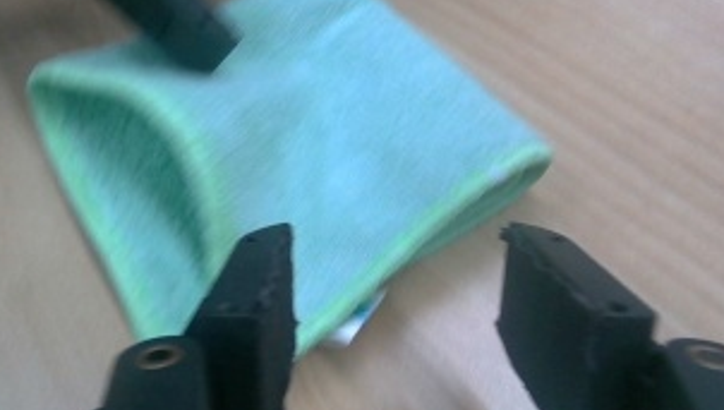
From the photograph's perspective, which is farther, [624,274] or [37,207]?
[37,207]

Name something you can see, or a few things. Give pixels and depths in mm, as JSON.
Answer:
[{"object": "cloth", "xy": [305, 164], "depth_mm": 161}]

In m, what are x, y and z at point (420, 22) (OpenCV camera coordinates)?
(0.025, -0.077, 0.227)

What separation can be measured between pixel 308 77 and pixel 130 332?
10.1 centimetres

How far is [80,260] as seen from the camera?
0.179 m

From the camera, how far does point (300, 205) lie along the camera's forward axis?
0.495 ft

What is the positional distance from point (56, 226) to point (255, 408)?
0.154 metres

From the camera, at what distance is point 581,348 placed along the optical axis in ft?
0.236

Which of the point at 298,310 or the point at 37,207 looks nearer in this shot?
the point at 298,310

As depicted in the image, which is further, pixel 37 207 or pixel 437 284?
pixel 37 207

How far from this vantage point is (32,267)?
7.05 inches

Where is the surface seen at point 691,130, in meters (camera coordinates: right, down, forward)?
(0.112, -0.025, 0.179)

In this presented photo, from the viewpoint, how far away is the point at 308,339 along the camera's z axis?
0.391 feet

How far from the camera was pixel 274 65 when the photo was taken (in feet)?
0.587

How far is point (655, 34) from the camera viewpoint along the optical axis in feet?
0.677

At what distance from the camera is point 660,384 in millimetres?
66

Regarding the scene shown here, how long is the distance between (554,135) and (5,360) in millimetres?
197

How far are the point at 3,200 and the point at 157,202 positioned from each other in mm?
79
